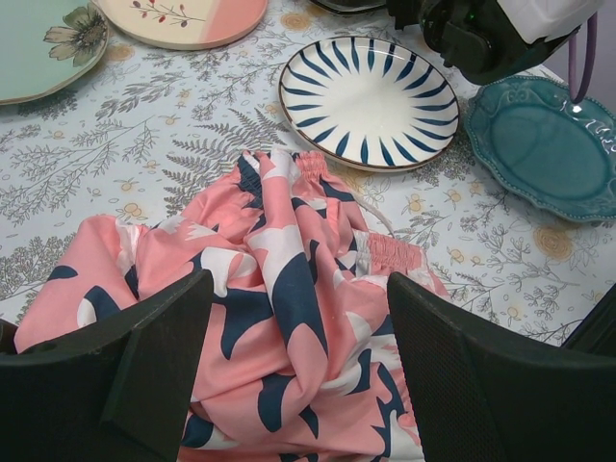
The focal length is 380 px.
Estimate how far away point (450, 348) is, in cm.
8.5
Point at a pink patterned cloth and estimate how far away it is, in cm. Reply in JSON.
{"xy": [300, 380], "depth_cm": 18.1}
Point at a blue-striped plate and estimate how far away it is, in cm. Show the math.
Location: (364, 98)
Endpoints: (285, 66), (451, 139)
Span in the image = √((451 − 285)² + (139 − 66)²) = 181 px
Actual span ≈ 20.0 cm
Depth = focal length × actual span / span in the image = 380 × 20.0 / 181 = 42.0 cm
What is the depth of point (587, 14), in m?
0.295
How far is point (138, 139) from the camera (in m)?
0.376
